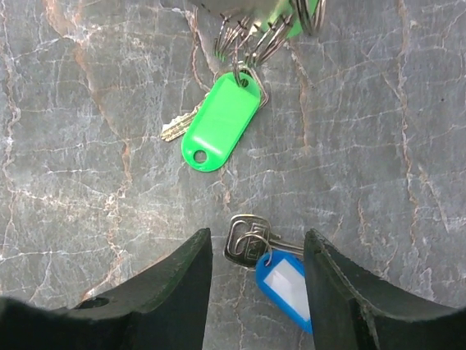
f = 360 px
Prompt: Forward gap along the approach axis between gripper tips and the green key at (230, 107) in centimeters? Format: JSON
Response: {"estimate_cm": 4.9}

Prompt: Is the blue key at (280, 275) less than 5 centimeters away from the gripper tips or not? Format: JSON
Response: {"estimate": true}

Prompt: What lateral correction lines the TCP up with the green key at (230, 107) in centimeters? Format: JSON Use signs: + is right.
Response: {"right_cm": -1.2}

